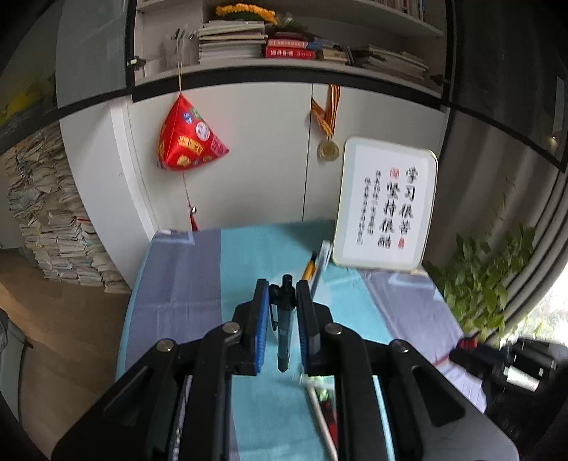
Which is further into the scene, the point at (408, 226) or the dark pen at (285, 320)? the point at (408, 226)
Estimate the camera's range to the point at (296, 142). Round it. 58 cm
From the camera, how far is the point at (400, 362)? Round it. 5 cm
